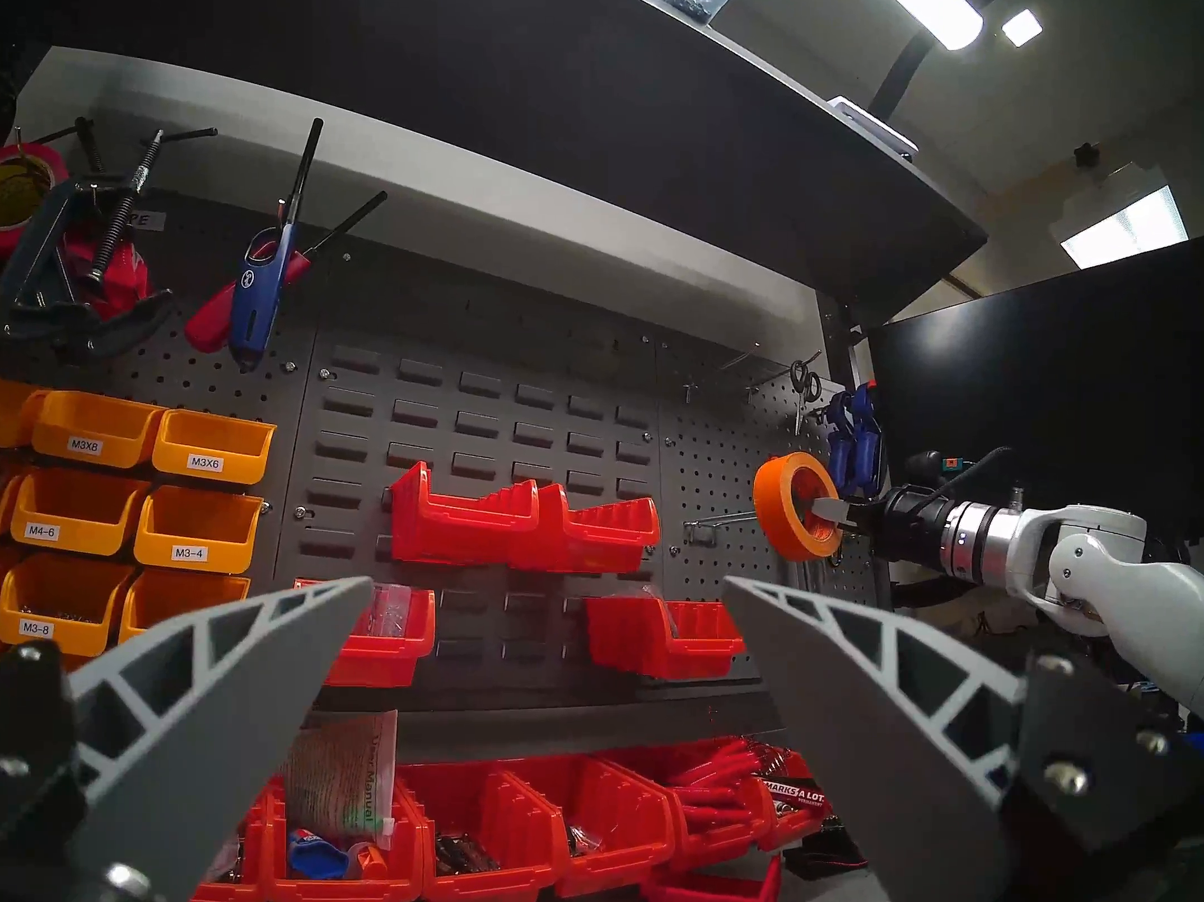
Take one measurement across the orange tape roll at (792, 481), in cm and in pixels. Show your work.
Physical size ≈ 11.5 cm
Edge pixels: (787, 455), (808, 560)
Size in the image = √((808 − 787)² + (560 − 455)²) = 107 px
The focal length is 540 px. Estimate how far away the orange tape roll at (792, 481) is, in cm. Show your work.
Depth = focal length × physical size ÷ size in the image = 540 × 11.5 ÷ 107 = 58.0 cm
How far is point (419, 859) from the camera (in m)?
0.333
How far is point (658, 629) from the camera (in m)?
0.502
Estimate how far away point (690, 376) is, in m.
0.817
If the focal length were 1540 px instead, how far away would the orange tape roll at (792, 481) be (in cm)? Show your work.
Depth = focal length × physical size ÷ size in the image = 1540 × 11.5 ÷ 107 = 165.5 cm
